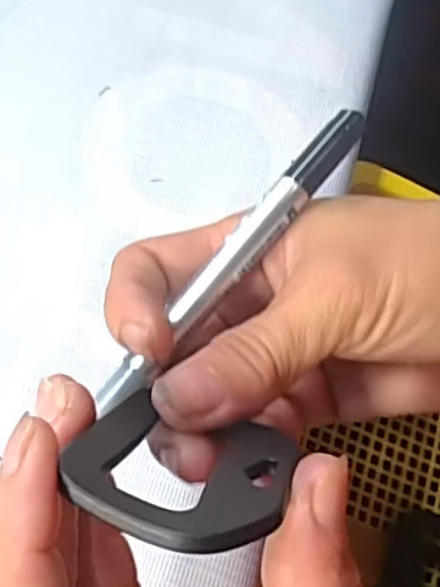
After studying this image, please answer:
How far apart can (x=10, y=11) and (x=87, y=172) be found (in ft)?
0.299

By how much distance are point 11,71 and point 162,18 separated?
73 mm

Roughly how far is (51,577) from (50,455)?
0.020 m

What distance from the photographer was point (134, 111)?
0.287 metres

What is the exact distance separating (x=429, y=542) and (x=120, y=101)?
0.281 meters

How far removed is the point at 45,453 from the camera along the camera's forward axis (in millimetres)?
121

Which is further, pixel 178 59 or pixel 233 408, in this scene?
pixel 178 59

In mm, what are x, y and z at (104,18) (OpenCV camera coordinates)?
(-52, -122, 306)

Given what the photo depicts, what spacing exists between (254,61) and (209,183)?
66mm

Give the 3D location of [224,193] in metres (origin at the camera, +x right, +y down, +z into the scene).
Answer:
(0.001, -0.039, 0.275)

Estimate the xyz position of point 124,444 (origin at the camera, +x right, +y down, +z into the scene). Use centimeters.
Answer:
(-2.0, 3.2, 14.7)

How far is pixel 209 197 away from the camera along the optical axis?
0.898ft

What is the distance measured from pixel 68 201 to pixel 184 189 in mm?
45

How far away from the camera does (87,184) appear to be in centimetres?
27.1

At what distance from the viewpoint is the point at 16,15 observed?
0.981ft

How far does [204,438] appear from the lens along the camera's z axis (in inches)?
6.52

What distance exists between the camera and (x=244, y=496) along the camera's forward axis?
135mm

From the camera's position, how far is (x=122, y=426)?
154mm

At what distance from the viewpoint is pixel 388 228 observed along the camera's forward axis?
0.618 ft
